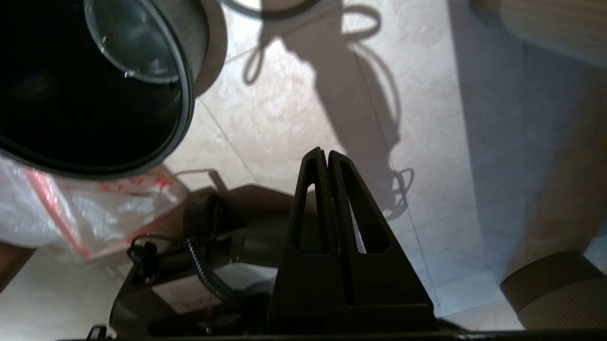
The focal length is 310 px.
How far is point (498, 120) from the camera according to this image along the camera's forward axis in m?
0.68

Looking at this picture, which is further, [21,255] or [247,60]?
[21,255]

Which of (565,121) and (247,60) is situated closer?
(247,60)

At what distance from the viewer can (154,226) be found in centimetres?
69.2

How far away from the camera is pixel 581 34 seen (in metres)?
0.35

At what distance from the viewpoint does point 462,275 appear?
999mm

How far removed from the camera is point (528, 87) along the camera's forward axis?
2.089ft

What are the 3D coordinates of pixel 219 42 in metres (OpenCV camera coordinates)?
(-0.152, -0.231, 0.544)

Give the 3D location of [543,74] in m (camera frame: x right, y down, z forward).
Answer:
(0.496, -0.202, 0.623)

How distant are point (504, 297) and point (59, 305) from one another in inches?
59.40

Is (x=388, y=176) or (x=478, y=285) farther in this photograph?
(x=478, y=285)

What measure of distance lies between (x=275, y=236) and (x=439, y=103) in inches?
17.33

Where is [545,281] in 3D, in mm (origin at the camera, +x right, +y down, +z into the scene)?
(748, 341, 934)

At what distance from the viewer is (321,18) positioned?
532mm

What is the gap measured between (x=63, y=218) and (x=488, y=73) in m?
0.88

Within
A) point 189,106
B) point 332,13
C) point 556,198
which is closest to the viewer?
point 189,106

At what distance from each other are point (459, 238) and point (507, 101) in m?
0.42

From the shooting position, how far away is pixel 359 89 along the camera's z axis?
2.016 feet

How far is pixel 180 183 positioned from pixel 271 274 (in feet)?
1.07

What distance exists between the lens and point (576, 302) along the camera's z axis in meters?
0.85

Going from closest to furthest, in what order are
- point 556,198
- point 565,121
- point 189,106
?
point 189,106 < point 565,121 < point 556,198

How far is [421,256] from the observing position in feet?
3.06

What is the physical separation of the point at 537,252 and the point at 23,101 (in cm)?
128.7
